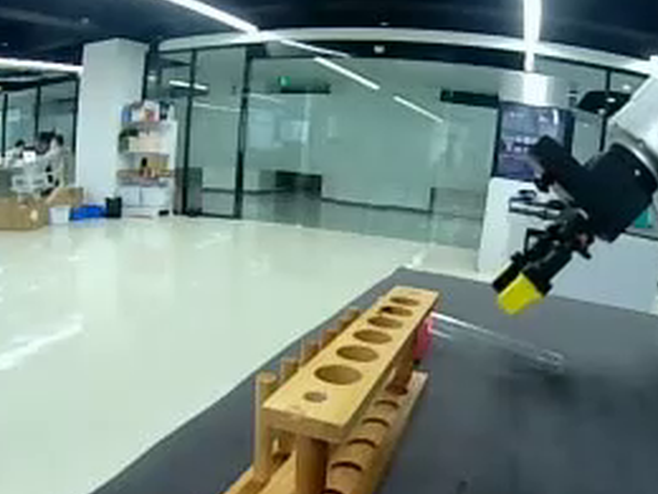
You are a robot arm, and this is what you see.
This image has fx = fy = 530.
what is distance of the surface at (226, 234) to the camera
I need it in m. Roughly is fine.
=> ~5.1 meters.
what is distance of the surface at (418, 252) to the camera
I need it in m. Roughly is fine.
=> ~4.6 meters.
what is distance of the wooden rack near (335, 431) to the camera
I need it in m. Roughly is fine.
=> ~0.2 meters.
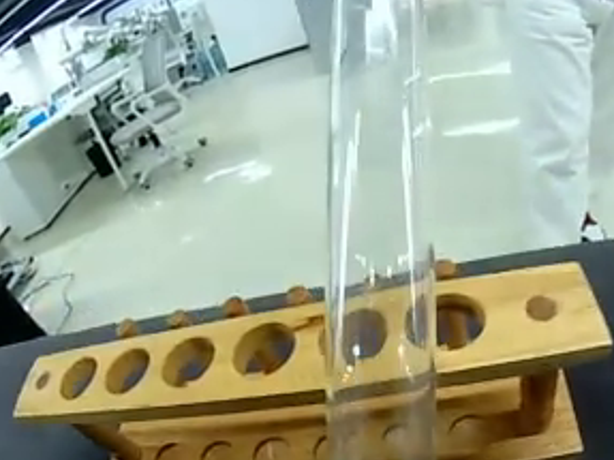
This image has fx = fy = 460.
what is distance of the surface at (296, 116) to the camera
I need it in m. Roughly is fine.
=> ~3.0 meters.
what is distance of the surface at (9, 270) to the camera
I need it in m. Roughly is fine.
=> ~2.7 meters.
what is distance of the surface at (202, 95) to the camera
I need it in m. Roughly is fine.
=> ~4.6 meters.
